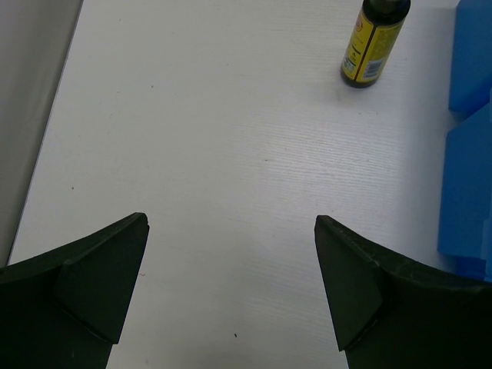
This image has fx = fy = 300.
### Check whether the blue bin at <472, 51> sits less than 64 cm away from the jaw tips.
yes

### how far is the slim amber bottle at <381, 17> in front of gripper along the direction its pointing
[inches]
7.0 in

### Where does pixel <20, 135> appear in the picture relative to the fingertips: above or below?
above

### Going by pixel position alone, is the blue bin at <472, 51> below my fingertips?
no

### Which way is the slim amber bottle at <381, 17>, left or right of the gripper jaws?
right

